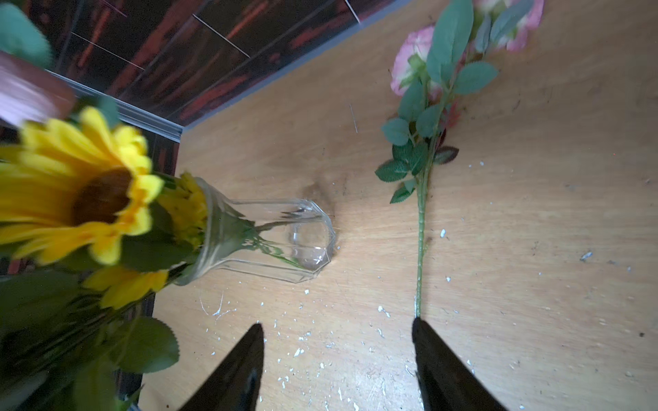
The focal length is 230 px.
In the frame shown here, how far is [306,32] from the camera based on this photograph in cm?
41.7

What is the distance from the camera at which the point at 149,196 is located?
0.350 feet

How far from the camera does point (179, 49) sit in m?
0.471

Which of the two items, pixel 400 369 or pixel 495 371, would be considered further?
pixel 400 369

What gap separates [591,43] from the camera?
208 millimetres

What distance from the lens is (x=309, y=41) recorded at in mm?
433

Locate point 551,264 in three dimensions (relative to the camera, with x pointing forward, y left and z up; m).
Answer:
(0.199, -0.190, -0.049)

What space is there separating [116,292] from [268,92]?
0.434 meters

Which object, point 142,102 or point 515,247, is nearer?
point 515,247

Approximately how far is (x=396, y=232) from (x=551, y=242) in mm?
139

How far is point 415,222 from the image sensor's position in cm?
27.1

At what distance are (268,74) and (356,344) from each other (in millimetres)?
517

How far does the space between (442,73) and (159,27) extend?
0.511 m

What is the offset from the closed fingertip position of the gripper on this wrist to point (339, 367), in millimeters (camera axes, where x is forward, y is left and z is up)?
(200, -8, -145)

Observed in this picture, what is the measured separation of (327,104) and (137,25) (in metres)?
0.386

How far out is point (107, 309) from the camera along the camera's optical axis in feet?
0.513

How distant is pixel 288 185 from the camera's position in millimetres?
406

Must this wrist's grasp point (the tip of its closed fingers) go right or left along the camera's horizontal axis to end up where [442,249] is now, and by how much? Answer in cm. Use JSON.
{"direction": "right", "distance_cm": 11.9}

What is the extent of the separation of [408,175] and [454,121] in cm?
7.5

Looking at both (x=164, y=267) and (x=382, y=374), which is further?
(x=382, y=374)

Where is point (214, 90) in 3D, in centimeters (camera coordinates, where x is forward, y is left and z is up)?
(58.0, 29.8, 26.7)

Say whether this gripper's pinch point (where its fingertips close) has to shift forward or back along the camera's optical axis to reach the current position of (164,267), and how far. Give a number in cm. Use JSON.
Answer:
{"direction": "forward", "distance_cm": 5.3}

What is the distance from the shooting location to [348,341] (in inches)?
11.58

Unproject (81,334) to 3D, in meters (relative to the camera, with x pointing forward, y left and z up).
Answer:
(0.146, 0.160, -0.077)

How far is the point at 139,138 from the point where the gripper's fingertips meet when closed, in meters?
0.125

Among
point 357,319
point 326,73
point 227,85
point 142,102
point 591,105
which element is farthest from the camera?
point 142,102

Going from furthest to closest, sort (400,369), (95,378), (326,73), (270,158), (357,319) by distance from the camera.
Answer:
(270,158)
(326,73)
(357,319)
(400,369)
(95,378)
